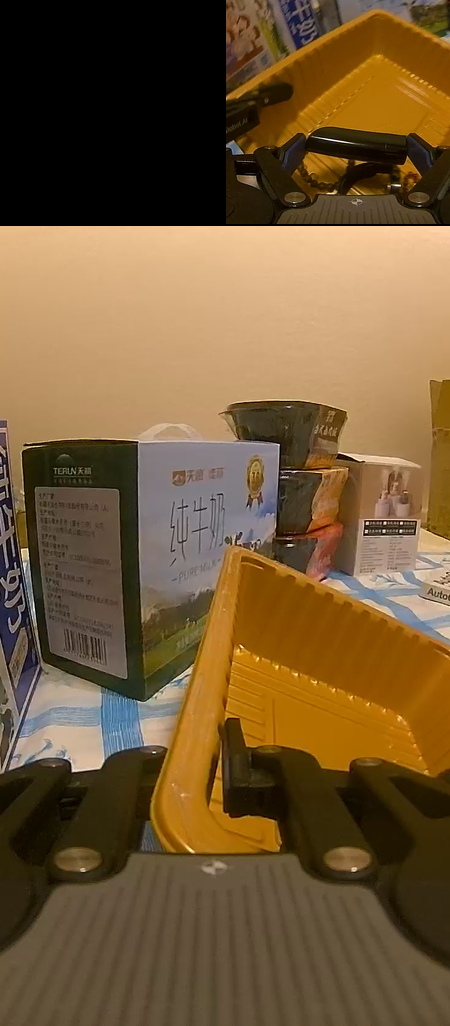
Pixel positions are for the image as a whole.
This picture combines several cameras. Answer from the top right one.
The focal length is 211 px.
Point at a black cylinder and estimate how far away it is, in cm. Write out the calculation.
Pixel: (357, 145)
Edges: (355, 160), (358, 130)
Apparent size = √((358 − 355)² + (160 − 130)²) = 30 px
True size ≈ 2.0 cm
Depth = focal length × true size ÷ apparent size = 211 × 2.0 ÷ 30 = 14.1 cm
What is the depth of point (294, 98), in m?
0.237
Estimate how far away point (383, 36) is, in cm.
31.2
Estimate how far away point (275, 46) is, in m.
0.349
